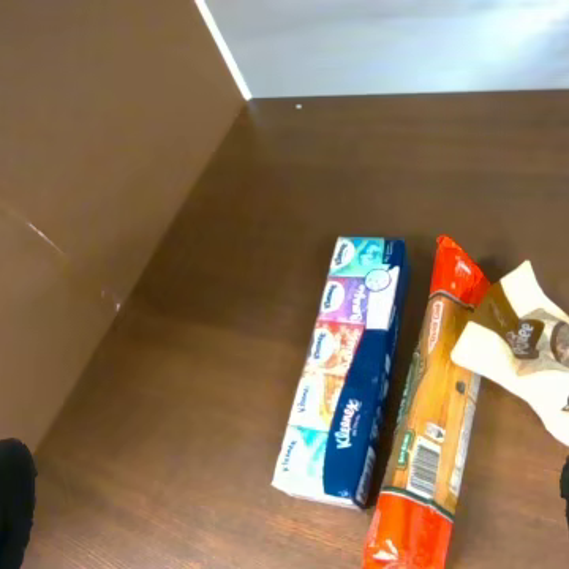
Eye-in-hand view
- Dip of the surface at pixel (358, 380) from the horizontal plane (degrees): 9
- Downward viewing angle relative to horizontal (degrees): 49
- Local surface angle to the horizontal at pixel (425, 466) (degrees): 42
